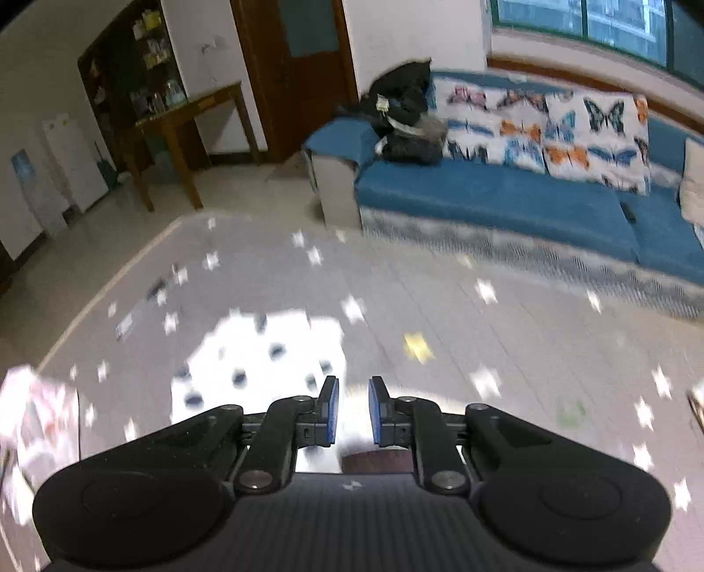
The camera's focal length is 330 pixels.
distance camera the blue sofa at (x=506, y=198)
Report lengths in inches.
41.8 inches.
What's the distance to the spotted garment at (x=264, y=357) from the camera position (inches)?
13.0 inches.
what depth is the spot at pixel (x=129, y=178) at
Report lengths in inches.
134.6 inches.
